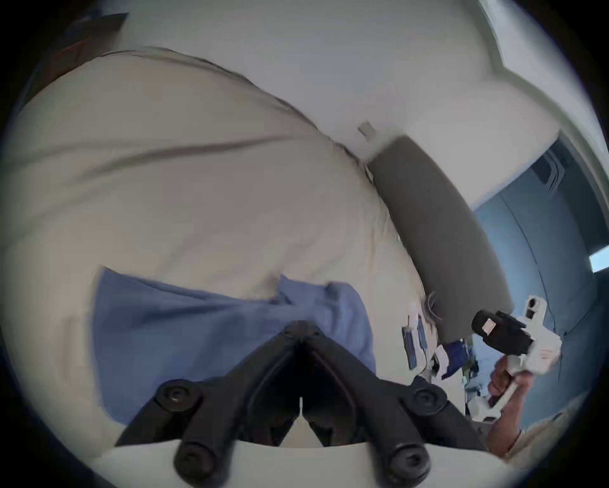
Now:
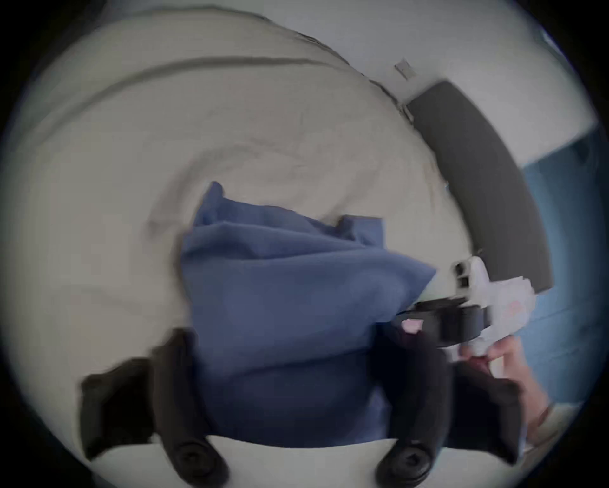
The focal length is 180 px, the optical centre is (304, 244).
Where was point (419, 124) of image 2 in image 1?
[378, 180]
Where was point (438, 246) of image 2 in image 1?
[370, 292]
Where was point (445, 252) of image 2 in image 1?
[380, 297]
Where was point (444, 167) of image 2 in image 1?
[398, 220]
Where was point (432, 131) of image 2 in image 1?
[389, 187]
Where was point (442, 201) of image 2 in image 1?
[386, 253]
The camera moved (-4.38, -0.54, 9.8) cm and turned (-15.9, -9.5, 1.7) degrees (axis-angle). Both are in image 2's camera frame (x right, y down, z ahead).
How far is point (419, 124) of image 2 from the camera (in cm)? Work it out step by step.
Match in image 1: (378, 180)
Lens distortion: too large to triangulate
Depth ≈ 91.9 cm
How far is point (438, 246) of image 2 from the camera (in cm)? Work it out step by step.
Match in image 1: (370, 292)
Lens distortion: too large to triangulate
Depth ≈ 31.6 cm
